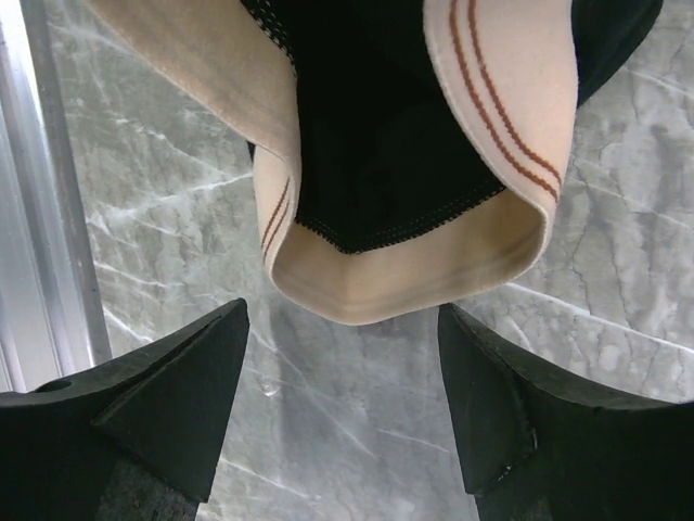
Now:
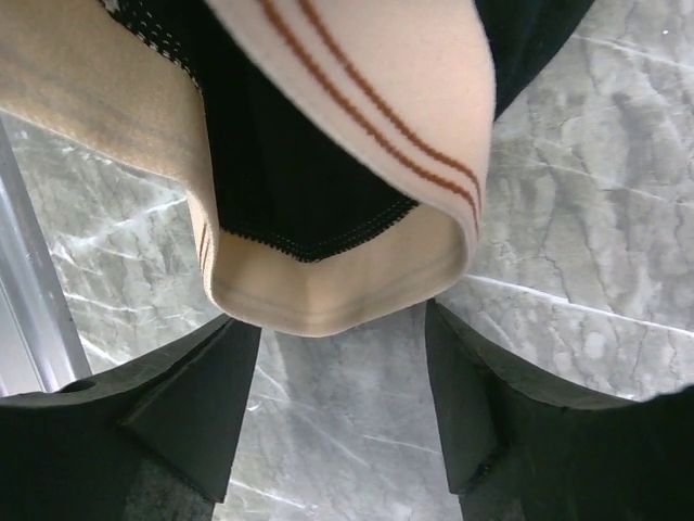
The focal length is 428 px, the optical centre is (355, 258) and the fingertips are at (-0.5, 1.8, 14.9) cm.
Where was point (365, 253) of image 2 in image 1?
[409, 249]
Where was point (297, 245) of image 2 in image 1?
[340, 237]
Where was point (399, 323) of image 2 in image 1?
[428, 321]
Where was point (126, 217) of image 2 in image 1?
[170, 193]
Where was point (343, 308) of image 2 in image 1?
[381, 300]
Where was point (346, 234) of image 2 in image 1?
[390, 230]
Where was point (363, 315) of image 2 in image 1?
[402, 307]
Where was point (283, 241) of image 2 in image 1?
[328, 231]
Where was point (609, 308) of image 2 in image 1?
[627, 323]
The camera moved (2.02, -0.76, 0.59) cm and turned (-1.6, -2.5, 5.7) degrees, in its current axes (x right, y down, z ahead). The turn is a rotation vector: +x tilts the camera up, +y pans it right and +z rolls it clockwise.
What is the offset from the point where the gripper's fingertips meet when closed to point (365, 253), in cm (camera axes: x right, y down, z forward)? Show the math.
In image 1: (409, 249)
Lens distortion: small
With the camera's turn undone = (409, 249) rotated by (1.6, 2.5, -5.7) degrees = (426, 231)
Disparity in x = 426 - 365 = 61 px
Pixels from centre = 426 - 355 = 71 px
Depth = (focal length * move right - pixels from centre * move ahead) / disparity = (428 * 2.02 - 71 * 0.59) / 61 = (864.56 - 41.89) / 61 = 822.67 / 61 = 13.5 cm
Right of the camera = (x - centre x) * depth / focal length = (365 - 355) * 13.5 / 428 = 0.3 cm
Down from the camera = (y - centre y) * depth / focal length = (253 - 258) * 13.5 / 428 = -0.2 cm
From the fingertips = (right, down, depth) - fingertips = (0.3, -0.2, 13.5) - (-0.5, 1.8, 14.9) = (0.8, -2.0, -1.4) cm
Between the fingers? no
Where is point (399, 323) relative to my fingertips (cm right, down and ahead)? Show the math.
In image 1: (428, 321)
Lens distortion: small
With the camera's turn undone = (428, 321) rotated by (1.6, 2.5, -5.7) degrees = (452, 301)
Disparity in x = 452 - 399 = 53 px
Pixels from centre = 452 - 355 = 97 px
Depth = (focal length * move right - pixels from centre * move ahead) / disparity = (428 * 2.02 - 97 * 0.59) / 53 = (864.56 - 57.23) / 53 = 807.33 / 53 = 15.2 cm
Right of the camera = (x - centre x) * depth / focal length = (399 - 355) * 15.2 / 428 = 1.6 cm
Down from the camera = (y - centre y) * depth / focal length = (323 - 258) * 15.2 / 428 = 2.3 cm
From the fingertips = (right, down, depth) - fingertips = (1.6, 2.3, 15.2) - (-0.5, 1.8, 14.9) = (2.1, 0.5, 0.3) cm
Between the fingers? maybe
